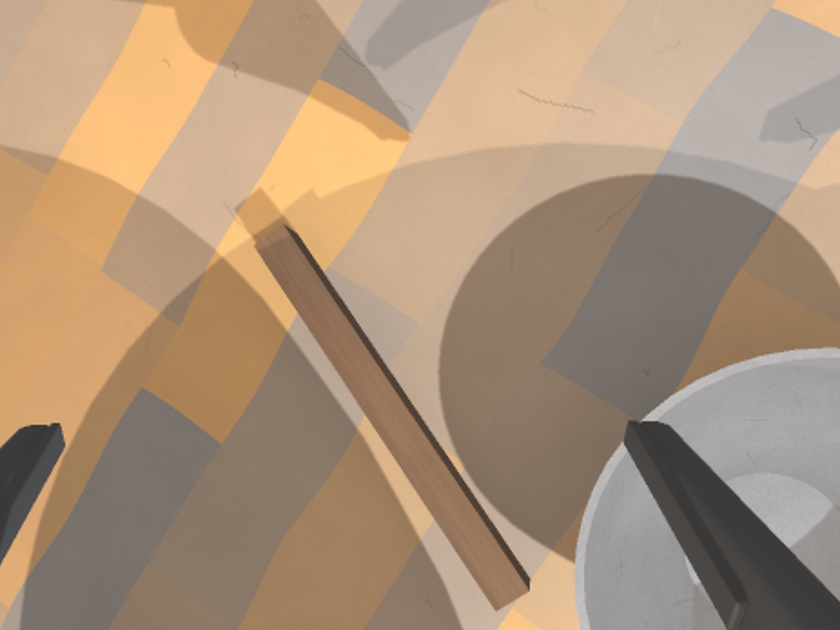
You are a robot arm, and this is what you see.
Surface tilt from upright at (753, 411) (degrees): 34°
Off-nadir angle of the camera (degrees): 10°
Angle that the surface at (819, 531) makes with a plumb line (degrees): 90°
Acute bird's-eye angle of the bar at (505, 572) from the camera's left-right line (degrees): 55°
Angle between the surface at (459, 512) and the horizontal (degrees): 0°
